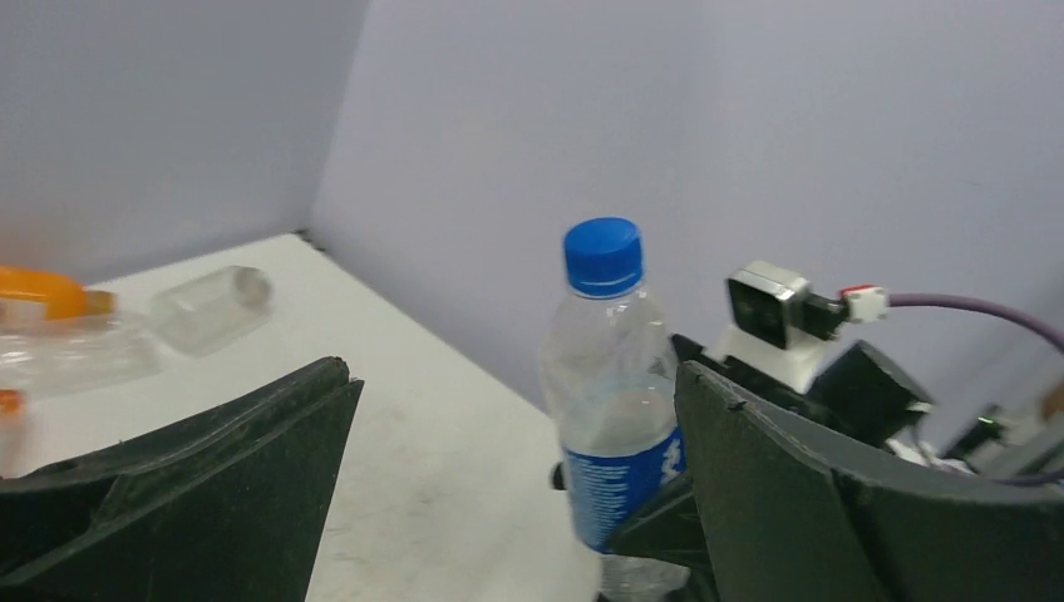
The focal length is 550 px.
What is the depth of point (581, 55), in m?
0.703
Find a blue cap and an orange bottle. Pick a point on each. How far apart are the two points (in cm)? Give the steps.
Blue cap: pixel (604, 247), depth ≈ 19.9 cm
Orange bottle: pixel (42, 295), depth ≈ 54.8 cm
Gap in the image plane ≈ 52.5 cm
Depth gap = 54.8 - 19.9 = 34.9 cm
Straight-line distance = √(gap in the image plane² + depth gap²) = √(52.5² + 34.9²) = 63.0 cm
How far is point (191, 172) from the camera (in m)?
0.691
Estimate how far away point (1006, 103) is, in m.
0.579
